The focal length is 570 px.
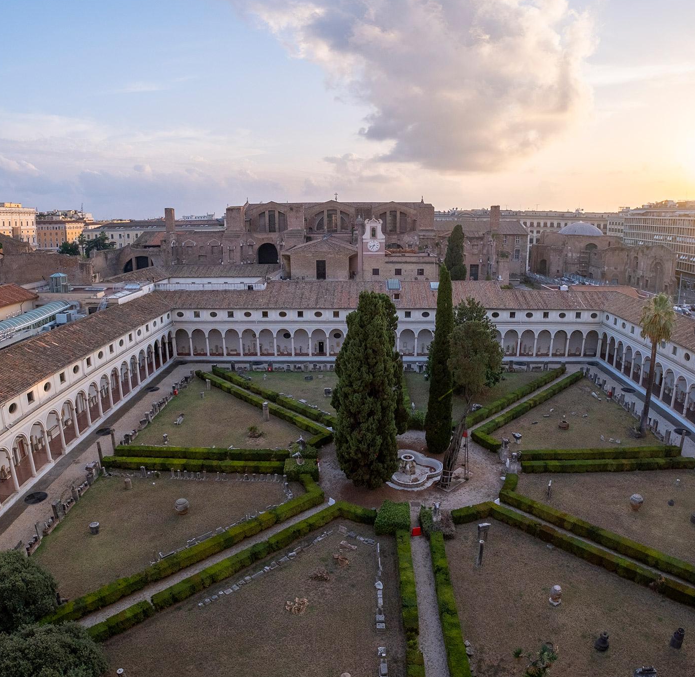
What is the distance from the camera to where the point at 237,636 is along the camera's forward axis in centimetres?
1969

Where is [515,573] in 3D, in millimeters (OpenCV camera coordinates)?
(6829, 9523, 22980)

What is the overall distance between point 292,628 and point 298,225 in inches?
2454

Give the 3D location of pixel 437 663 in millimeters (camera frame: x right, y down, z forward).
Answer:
(2947, 10591, 18534)

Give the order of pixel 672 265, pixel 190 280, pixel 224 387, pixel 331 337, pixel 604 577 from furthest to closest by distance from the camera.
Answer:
pixel 672 265, pixel 190 280, pixel 331 337, pixel 224 387, pixel 604 577

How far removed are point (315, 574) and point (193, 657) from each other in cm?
554

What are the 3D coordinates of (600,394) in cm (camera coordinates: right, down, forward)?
(1938, 427, 4323)

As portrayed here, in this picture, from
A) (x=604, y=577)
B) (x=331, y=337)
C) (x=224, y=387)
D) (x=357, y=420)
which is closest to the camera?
(x=604, y=577)

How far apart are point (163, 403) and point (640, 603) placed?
31.8 meters

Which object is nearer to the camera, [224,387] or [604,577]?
[604,577]

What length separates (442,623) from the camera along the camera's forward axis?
19.7 meters

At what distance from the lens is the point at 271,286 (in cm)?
5431

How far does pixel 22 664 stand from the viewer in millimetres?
15719

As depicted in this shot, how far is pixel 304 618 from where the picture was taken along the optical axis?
20446 millimetres

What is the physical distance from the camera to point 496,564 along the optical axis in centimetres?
2351

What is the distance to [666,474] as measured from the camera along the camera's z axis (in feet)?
101

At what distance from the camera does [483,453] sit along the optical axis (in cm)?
3340

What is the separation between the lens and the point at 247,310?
51.3 metres

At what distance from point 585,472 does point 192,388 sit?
29.1 metres

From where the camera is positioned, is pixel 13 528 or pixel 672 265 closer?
pixel 13 528

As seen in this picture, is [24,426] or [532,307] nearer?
[24,426]

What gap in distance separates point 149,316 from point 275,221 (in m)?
35.1

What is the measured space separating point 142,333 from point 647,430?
3744cm
